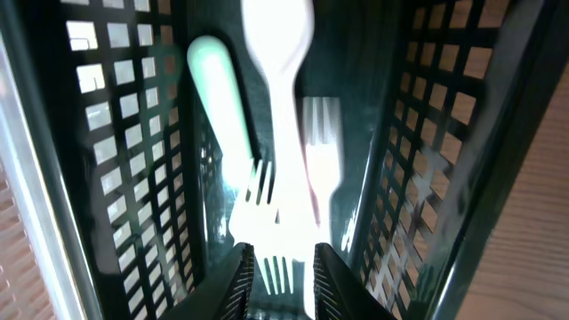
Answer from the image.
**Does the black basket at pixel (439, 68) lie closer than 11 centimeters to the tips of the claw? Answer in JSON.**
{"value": true}

